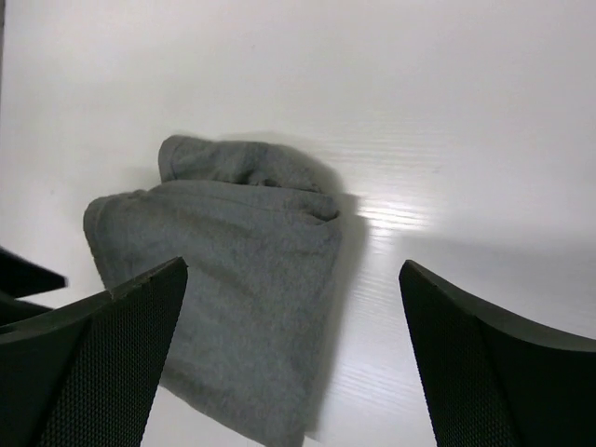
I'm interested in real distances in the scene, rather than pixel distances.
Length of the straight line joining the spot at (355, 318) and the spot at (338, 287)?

2.9 cm

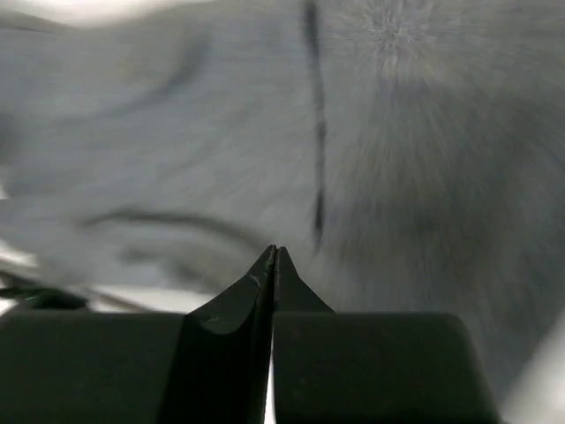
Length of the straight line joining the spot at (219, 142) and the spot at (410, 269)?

14.5 cm

